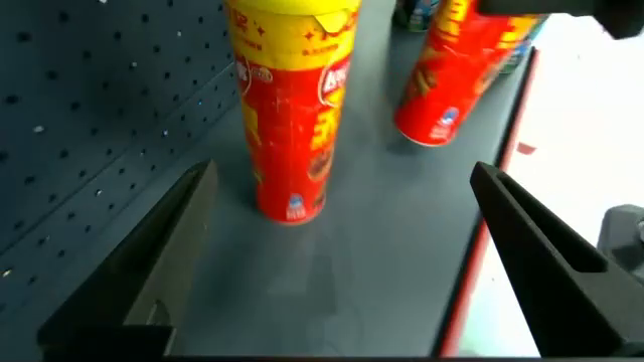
Q: Range to the leaning can located at (458,75) (centimeters)?
A: 26.2 cm
Q: checking depth order, the point at (233,126) or the point at (528,307) nearer the camera?
A: The point at (528,307)
Q: How far is the point at (428,289) from me, looking through this camera (centimeters)?
A: 26.7 cm
Q: For this image, determine the depth of the point at (350,318). (Unit: centimeters)
A: 25.3 cm
Q: How far from the camera would you say the point at (418,144) is (centimeters)?
A: 35.0 cm
Q: How far is the point at (271,176) from where the picture was taken (centimeters)?
A: 24.4 cm
